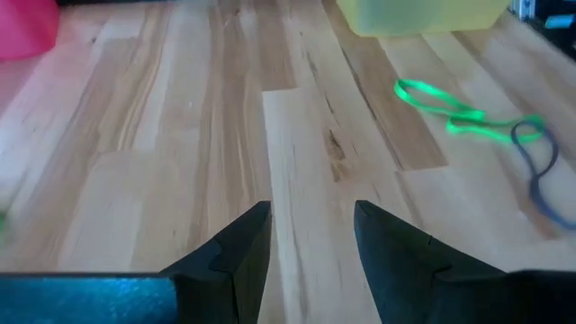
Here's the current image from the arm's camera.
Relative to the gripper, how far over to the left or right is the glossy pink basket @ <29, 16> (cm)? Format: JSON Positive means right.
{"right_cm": -26.3}
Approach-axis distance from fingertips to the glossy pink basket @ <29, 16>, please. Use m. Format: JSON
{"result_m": 0.214}
